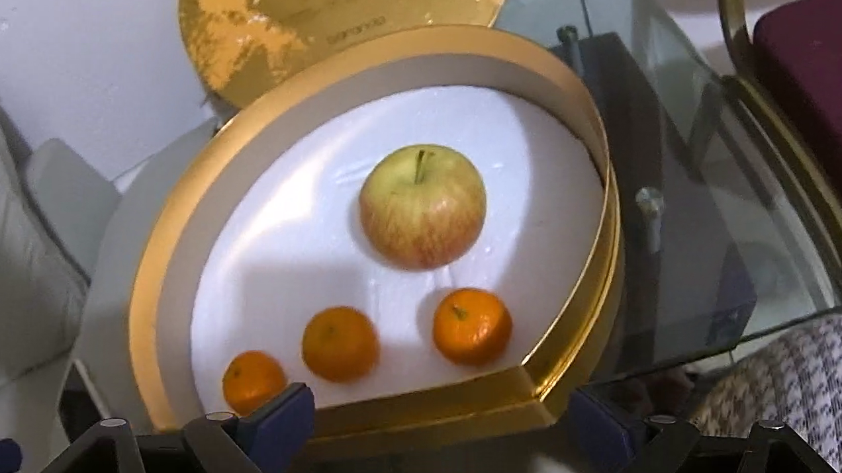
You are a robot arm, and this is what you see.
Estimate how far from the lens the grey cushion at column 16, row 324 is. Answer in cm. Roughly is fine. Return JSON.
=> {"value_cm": 58}
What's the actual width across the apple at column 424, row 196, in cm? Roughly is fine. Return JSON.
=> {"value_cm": 8}
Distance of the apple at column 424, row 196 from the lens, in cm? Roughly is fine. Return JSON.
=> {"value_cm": 28}
